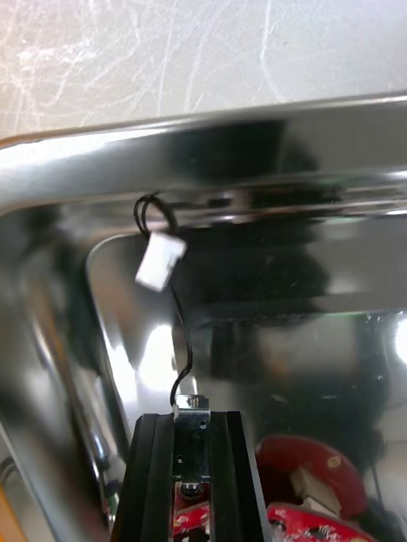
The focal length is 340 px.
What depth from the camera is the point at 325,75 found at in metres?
0.078

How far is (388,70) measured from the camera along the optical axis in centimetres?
7.7

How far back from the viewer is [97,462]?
122 millimetres

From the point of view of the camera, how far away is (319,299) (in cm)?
10.2

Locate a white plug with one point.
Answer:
(160,260)

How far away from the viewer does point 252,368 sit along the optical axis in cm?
11.4

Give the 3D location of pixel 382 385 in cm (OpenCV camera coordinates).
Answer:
(5.9, 3.8, 11.4)

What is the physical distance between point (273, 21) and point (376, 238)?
0.194 ft

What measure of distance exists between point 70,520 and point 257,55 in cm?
14.6

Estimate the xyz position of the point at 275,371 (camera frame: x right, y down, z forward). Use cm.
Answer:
(2.4, 3.3, 11.4)

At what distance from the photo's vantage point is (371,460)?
13.0cm

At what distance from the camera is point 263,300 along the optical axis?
10.3cm

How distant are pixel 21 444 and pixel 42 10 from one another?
11.1 centimetres

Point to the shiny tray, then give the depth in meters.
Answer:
(257,159), 0.057 meters

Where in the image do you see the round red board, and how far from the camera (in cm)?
(318, 463), 13.2 cm

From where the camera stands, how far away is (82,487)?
0.115 m

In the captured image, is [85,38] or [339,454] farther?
[339,454]

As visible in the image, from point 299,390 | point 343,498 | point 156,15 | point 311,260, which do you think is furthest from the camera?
point 343,498

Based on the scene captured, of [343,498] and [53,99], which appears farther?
[343,498]

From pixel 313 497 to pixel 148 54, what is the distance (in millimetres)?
160

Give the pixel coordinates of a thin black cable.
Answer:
(188,341)
